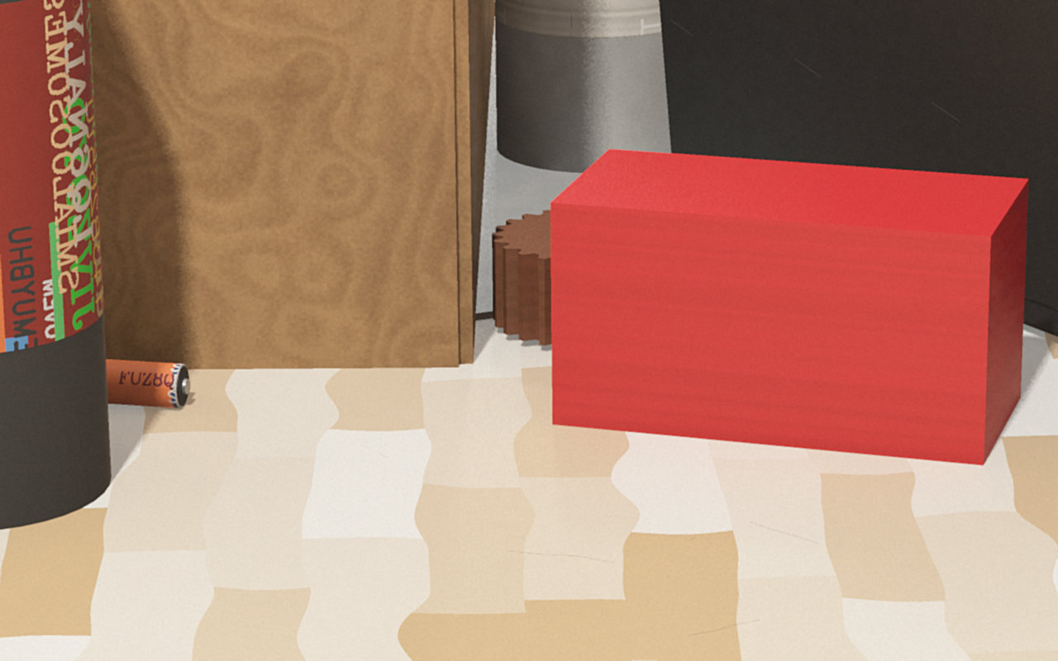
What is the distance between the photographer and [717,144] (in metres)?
0.995

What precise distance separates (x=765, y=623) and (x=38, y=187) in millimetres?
179

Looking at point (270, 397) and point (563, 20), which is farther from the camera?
point (563, 20)

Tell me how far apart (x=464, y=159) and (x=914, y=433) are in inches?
5.18

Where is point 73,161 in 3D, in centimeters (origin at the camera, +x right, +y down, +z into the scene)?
(-9.7, -3.6, 77.2)

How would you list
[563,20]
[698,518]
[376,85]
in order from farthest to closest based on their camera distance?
[563,20], [376,85], [698,518]

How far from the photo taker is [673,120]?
3.315 feet

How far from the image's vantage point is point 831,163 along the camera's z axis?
95.2 cm

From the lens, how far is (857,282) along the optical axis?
810 mm

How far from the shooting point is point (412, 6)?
33.68 inches

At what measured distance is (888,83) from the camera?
92.2 cm

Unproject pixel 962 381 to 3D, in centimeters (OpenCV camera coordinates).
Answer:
(9.7, 1.1, 81.0)

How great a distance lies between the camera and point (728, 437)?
831 mm

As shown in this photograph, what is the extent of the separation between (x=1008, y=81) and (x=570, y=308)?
0.425ft

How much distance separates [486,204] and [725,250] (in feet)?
0.668

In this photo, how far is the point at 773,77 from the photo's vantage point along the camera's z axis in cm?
96.4

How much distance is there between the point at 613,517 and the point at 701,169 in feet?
0.344

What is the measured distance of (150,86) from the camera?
862 mm

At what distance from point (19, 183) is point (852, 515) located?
192 mm

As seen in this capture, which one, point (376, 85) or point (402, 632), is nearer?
point (402, 632)

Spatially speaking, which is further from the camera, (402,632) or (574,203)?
(574,203)

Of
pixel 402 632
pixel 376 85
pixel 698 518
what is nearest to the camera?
pixel 402 632

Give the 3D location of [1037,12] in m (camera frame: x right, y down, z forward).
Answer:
(0.121, -0.076, 0.864)
